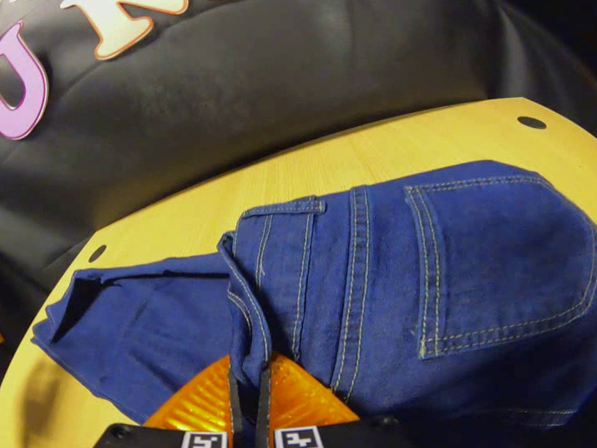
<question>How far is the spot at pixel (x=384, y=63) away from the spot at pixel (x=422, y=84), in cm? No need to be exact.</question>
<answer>Straight line: 8 cm.</answer>
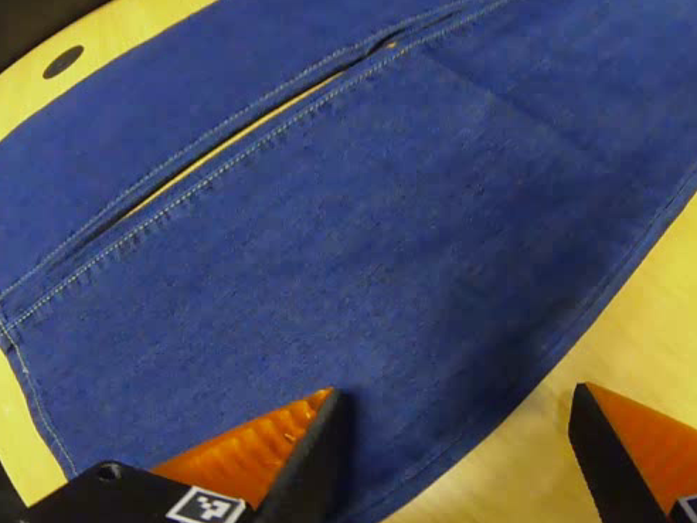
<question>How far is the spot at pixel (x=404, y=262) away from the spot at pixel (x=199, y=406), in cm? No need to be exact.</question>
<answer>Straight line: 12 cm.</answer>
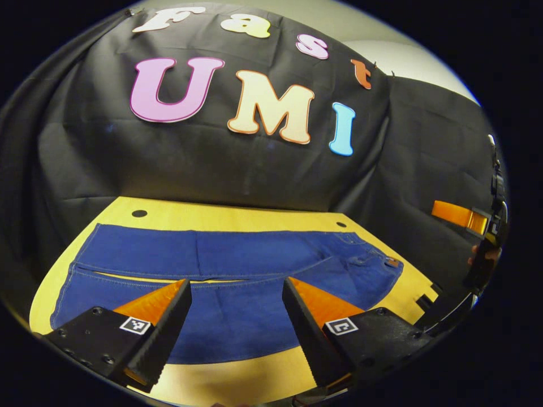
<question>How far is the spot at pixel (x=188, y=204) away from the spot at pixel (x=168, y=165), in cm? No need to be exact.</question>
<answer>Straight line: 19 cm.</answer>
